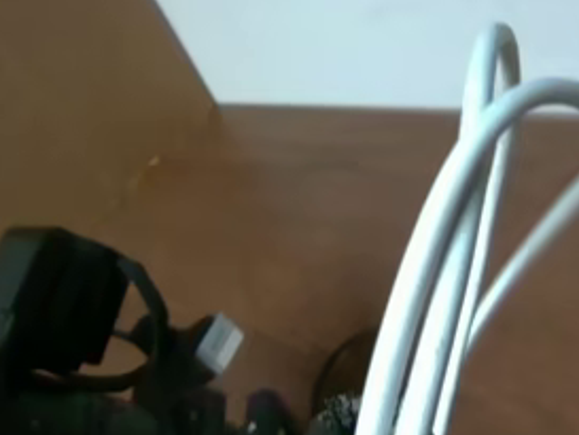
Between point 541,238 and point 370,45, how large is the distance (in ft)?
1.12

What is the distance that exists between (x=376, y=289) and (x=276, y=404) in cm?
27.3

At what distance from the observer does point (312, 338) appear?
0.64m

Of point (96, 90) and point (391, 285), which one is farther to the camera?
point (96, 90)

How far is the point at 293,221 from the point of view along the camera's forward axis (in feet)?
2.61

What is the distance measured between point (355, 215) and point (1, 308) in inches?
18.21

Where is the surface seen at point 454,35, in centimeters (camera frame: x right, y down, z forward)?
(17.8, -19.5, 72.3)

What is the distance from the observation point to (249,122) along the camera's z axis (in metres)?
1.02

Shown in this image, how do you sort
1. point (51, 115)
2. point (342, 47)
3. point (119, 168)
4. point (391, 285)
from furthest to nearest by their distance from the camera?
point (119, 168) > point (51, 115) > point (342, 47) > point (391, 285)

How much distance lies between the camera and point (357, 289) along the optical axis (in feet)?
2.18

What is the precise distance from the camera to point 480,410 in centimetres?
50.9

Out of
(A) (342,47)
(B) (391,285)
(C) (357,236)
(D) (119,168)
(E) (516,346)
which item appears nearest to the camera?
(E) (516,346)

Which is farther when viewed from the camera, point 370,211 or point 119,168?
point 119,168

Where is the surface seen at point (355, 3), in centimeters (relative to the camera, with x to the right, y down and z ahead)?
(7.6, -24.2, 77.4)

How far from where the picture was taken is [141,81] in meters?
1.01

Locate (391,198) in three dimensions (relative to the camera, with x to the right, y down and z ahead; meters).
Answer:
(0.113, -0.021, 0.748)

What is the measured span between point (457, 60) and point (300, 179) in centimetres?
23.9

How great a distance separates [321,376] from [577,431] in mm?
225

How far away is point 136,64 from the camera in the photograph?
999 mm

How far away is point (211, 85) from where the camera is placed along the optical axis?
1.07 meters

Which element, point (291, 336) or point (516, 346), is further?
point (291, 336)

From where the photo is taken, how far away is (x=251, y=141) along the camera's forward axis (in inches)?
38.48

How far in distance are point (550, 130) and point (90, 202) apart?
61.7 centimetres
